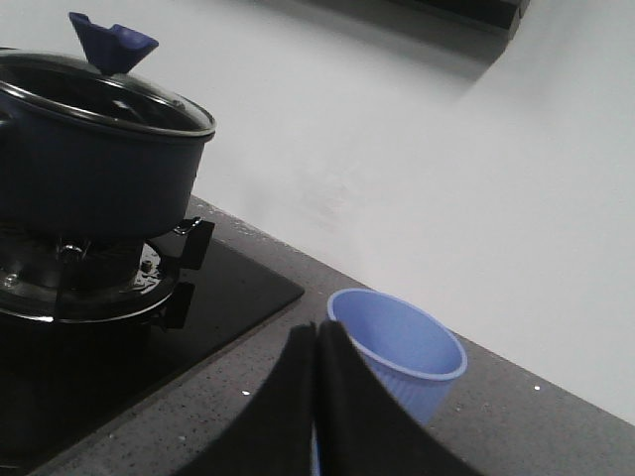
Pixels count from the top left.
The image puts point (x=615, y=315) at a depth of 481 millimetres.
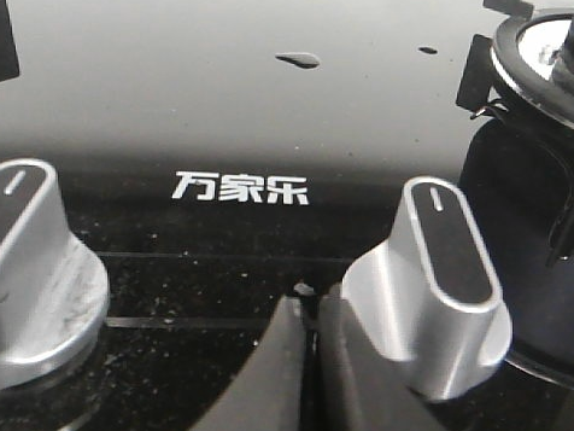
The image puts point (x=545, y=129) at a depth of 253 millimetres.
